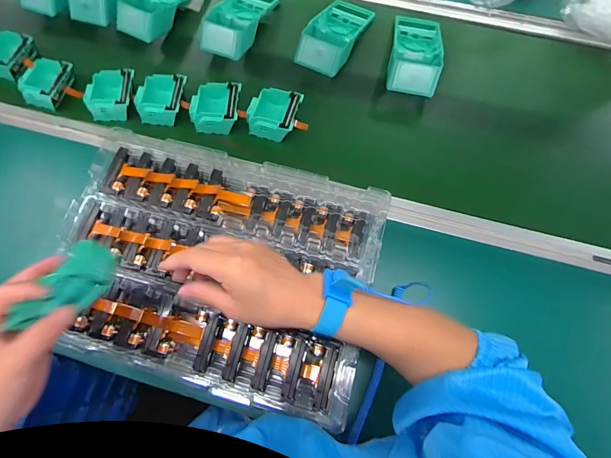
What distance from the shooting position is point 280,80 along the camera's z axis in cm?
62.1

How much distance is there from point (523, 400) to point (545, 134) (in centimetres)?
70.0

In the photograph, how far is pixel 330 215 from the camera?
0.449 metres

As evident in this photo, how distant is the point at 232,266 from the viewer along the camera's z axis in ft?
0.933

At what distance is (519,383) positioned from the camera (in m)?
0.296

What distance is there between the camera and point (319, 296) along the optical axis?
305 mm

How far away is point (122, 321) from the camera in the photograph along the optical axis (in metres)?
0.380

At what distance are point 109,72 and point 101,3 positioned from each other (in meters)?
0.151

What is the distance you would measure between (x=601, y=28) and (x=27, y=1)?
1.067 m

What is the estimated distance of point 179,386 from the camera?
40.0 centimetres

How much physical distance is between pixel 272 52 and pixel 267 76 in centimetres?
4.6

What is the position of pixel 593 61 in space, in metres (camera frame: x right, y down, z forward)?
(0.581, -0.341, 0.732)

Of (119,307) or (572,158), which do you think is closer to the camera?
(119,307)

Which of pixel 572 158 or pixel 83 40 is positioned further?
pixel 572 158

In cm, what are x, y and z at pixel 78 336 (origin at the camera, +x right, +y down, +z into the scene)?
(-25.2, 11.9, 37.0)

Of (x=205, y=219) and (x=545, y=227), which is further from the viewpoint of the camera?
(x=545, y=227)

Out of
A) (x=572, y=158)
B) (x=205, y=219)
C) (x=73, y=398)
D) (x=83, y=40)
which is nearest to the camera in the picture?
(x=205, y=219)

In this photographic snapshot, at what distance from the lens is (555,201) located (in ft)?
2.419

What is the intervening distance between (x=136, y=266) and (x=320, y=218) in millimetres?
232

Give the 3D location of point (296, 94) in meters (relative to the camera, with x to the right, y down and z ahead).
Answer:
(-0.016, -0.215, 0.555)

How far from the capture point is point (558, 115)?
0.775 meters

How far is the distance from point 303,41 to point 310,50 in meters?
0.020

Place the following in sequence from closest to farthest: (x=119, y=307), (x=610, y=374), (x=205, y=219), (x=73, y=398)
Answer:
(x=119, y=307) → (x=205, y=219) → (x=73, y=398) → (x=610, y=374)
